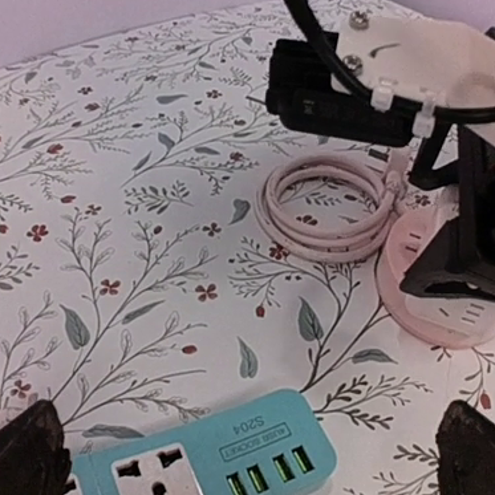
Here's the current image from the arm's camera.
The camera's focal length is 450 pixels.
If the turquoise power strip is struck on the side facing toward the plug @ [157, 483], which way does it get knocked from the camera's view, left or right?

right

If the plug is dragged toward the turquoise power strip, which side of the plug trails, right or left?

left

